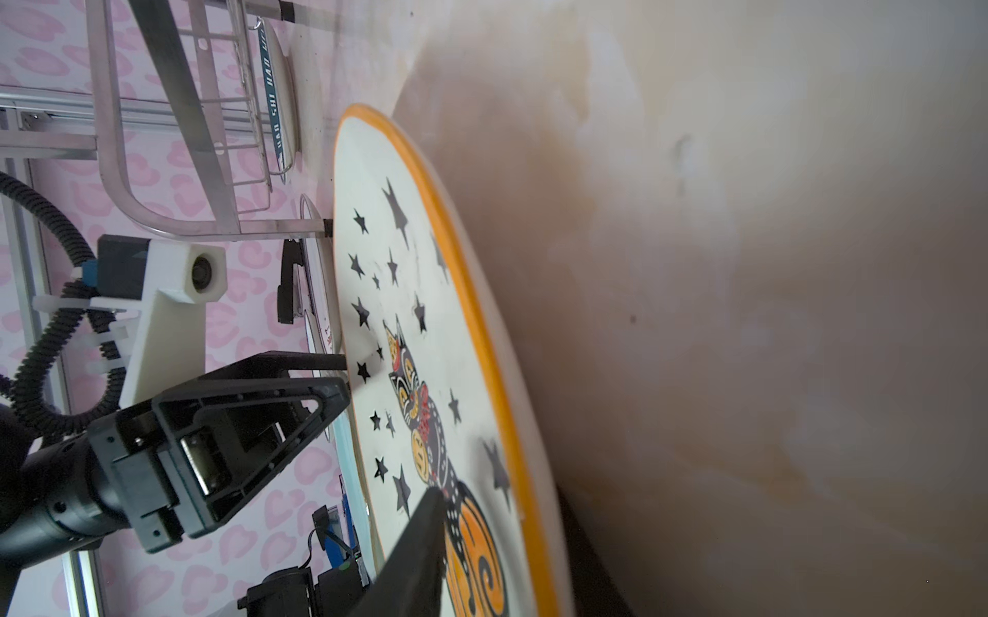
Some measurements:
**Question:** how far do I still have to push forward to be even with the dish rack @ <197, 110>
Measure in centimetres. A rough figure will do. Use a full sentence.
**Answer:** To be level with the dish rack @ <197, 110>, the gripper must still advance 13 cm.

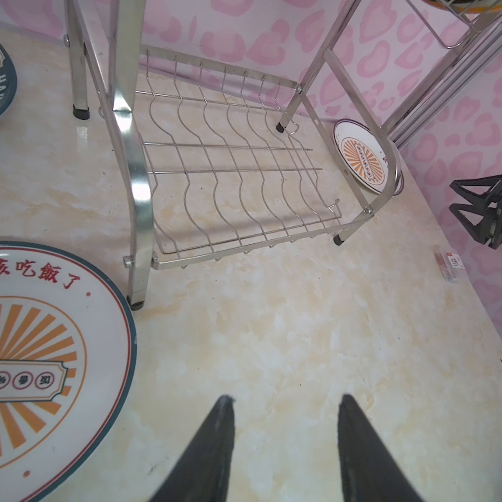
**Question:** how far do I still have to push forward to be even with the dish rack @ <234, 171>
Measure in centimetres. A rough figure will do. Use a full sentence.
**Answer:** To be level with the dish rack @ <234, 171>, the gripper must still advance 36 cm.

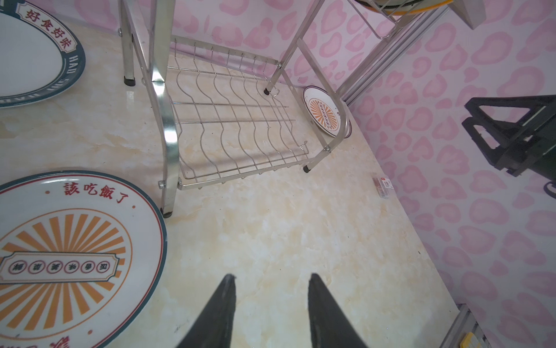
**Question:** how far do I still have to push forward to be even with the orange-sunburst plate @ <84, 230>
Measure in centimetres. A rough figure will do. Use a full sentence.
**Answer:** To be level with the orange-sunburst plate @ <84, 230>, the gripper must still advance 11 cm.

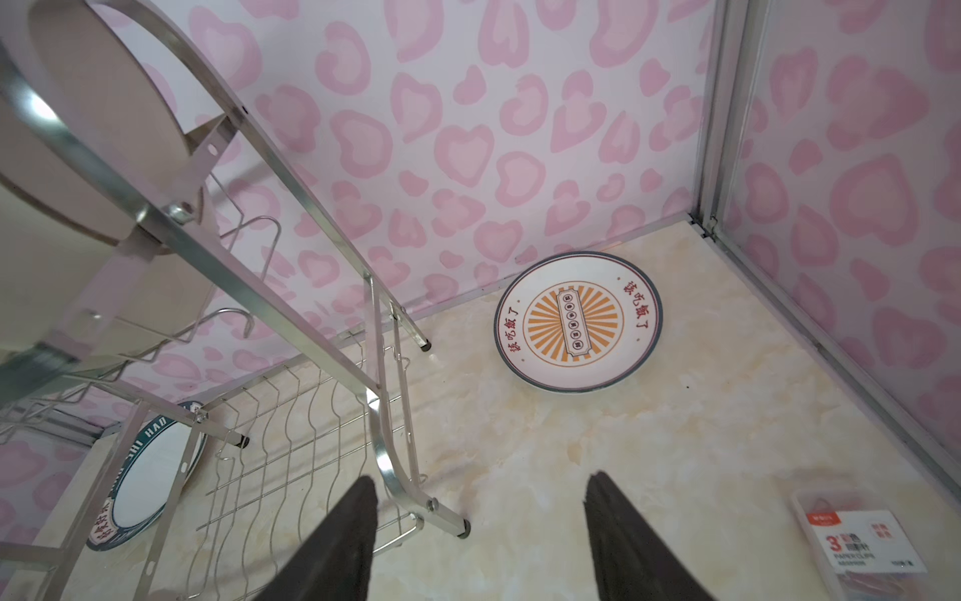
**Question:** how far do I still have to push forward to be even with the white floral plate @ <578, 309>
Measure in centimetres. A rough figure will do. Use a full sentence.
**Answer:** To be level with the white floral plate @ <578, 309>, the gripper must still advance 32 cm.

